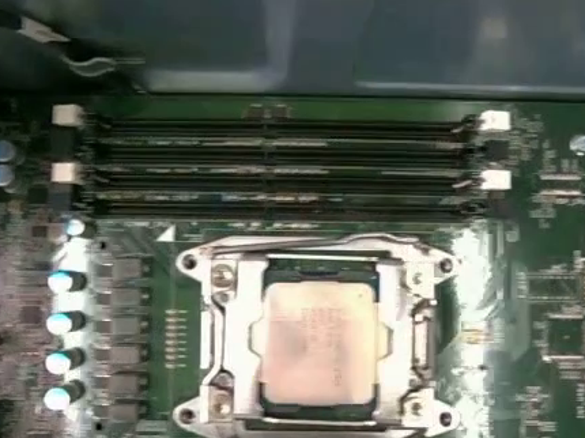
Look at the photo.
> camera to the spot near (211, 324) distance pls
Around 7.5 inches.
> How far away from the viewer does the spot at (331, 45) sit?
The depth is 6.7 inches.
> For this image, is the camera closer to the spot at (554, 30) or not, when compared with the green circuit board near (576, 339)?
Yes.
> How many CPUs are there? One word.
One
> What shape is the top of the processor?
It is roughly rectangular.
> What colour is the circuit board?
The circuit board is green.
